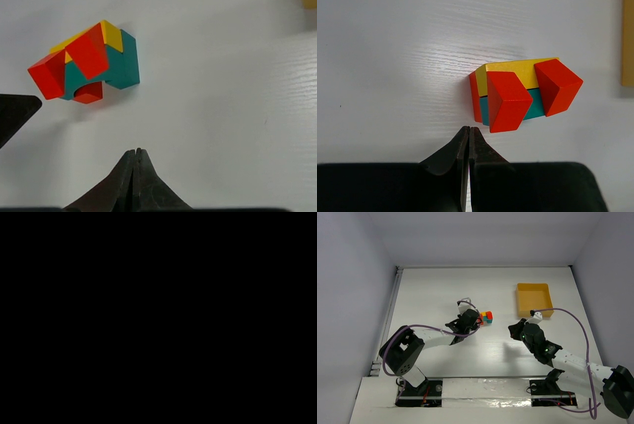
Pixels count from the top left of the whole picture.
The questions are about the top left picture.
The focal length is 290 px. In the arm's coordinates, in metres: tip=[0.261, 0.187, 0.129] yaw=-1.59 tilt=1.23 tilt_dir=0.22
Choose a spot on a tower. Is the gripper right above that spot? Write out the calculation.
Tower: pixel (88, 63)
Going straight down, the gripper lands at: (213, 173)
Error right in the picture ~ -0.080 m
Error up in the picture ~ 0.093 m
Picture right, in the arm's axes = (cos(yaw), sin(yaw)) = (cos(-1.59), sin(-1.59)) = (-0.019, -1.000)
Picture up, in the arm's axes = (-sin(yaw), cos(yaw)) = (1.000, -0.019)
Move = error right * picture right + error up * picture up = -0.080 * (-0.019, -1.000) + 0.093 * (1.000, -0.019) = (0.095, 0.078) m
New position = tip + move = (0.261, 0.187) + (0.095, 0.078) = (0.356, 0.265) m
Distance to move = sqrt(0.095**2 + 0.078**2) = 0.123 m
Lined up (within 0.02 m)? 0.123 >= 0.02, so no
